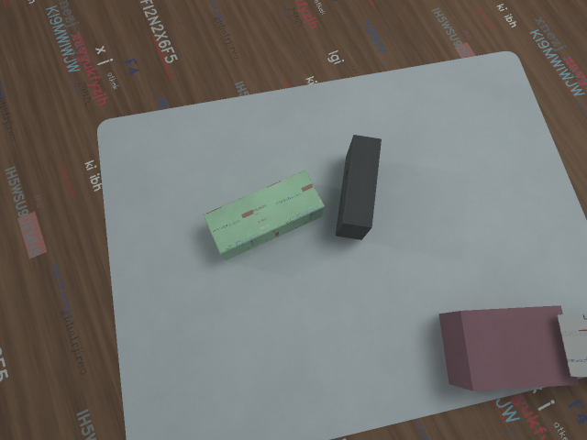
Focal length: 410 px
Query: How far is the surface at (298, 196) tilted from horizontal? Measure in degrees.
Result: approximately 0°
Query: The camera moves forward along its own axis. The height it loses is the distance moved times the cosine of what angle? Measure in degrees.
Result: approximately 16°
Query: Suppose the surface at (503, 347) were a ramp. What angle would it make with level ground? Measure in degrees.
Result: approximately 0°
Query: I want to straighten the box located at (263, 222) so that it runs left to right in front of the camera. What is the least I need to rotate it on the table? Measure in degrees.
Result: approximately 26°
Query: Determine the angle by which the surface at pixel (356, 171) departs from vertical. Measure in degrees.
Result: approximately 90°
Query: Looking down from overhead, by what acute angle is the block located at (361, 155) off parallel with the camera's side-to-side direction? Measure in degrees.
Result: approximately 81°
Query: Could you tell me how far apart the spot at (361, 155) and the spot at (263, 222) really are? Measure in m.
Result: approximately 0.10m
